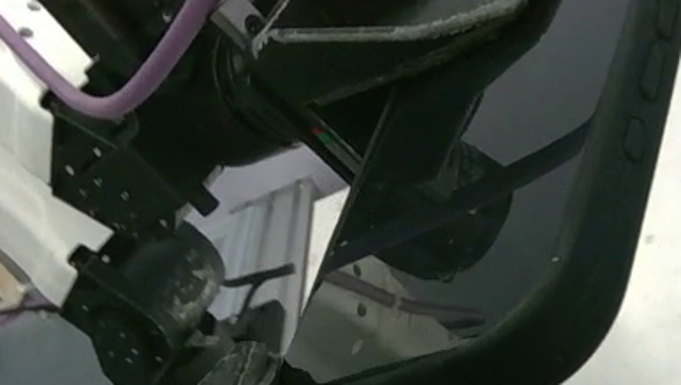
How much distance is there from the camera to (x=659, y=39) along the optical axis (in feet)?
0.390

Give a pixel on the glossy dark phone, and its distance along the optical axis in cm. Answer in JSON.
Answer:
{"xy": [498, 134], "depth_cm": 13.2}

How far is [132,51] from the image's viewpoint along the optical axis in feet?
0.951

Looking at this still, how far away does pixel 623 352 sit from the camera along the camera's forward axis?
392mm

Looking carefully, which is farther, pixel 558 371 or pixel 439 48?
pixel 439 48

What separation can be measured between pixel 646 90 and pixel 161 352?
1.191 ft

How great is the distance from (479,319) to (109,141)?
0.248 meters

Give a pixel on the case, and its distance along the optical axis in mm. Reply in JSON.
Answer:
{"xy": [622, 204], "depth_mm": 101}

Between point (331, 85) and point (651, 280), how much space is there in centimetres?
30.1

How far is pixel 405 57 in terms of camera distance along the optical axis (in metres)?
0.176

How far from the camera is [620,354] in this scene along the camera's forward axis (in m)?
0.393

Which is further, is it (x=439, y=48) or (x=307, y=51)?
(x=307, y=51)

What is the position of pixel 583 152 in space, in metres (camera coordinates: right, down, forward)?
(0.034, -0.006, 0.108)

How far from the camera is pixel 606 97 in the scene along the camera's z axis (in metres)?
0.112

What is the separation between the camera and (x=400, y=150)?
0.521 feet

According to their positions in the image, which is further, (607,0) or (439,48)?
(439,48)

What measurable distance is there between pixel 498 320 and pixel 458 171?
0.042 meters

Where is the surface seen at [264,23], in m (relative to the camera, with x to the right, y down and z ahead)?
(-0.021, -0.046, 0.217)

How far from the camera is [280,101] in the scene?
0.216 metres
